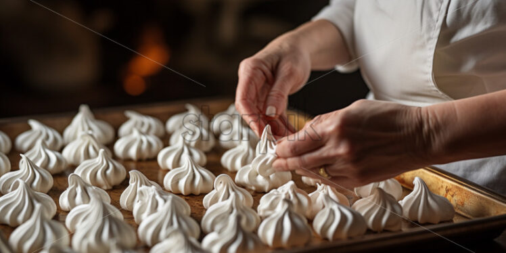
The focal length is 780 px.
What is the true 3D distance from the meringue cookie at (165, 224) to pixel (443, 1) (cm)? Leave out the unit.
28.3
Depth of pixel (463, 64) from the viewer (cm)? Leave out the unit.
64.5
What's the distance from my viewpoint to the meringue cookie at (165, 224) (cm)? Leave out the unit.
55.3
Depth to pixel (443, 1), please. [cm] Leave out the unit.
62.2
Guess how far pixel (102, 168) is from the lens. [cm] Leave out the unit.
66.3
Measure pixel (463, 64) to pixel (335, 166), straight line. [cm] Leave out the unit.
16.8
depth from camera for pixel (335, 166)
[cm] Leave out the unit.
55.2
